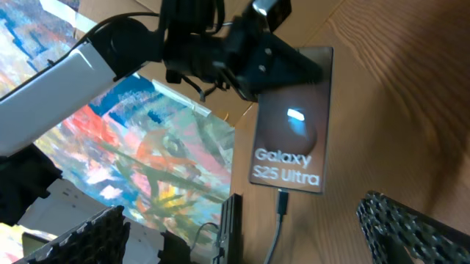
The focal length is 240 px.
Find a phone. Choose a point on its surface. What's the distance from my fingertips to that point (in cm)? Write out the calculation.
Where the fingertips would meet: pixel (232, 218), depth ≈ 9.5 cm
Phone: pixel (291, 135), depth ≈ 24.3 cm
Forward = object depth − fingertip depth = 24.3 − 9.5 = 14.8 cm
Right of the fingertips ≈ 6.0 cm
Down from the fingertips ≈ -3.0 cm
Distance = √(forward² + right² + down²) = √(14.8² + 6.0² + (-3.0)²) = 16.2 cm
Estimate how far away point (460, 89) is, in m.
0.27
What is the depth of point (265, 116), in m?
0.26
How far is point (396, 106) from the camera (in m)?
0.33
